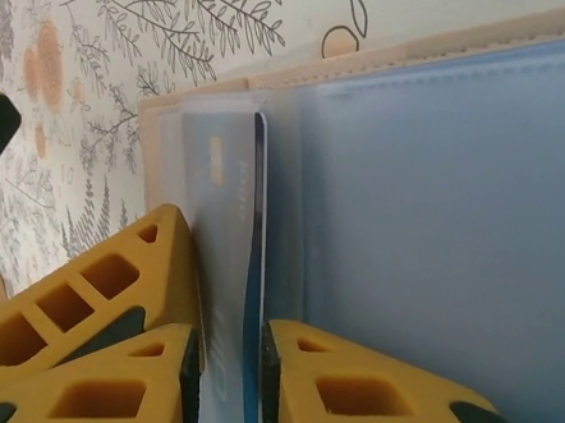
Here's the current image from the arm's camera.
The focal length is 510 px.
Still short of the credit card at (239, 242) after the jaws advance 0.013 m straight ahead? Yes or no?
Yes
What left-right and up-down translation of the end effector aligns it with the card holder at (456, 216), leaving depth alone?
Approximately 0.035 m to the right and 0.031 m up.
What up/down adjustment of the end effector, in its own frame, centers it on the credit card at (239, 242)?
0.006 m up in the wrist view.
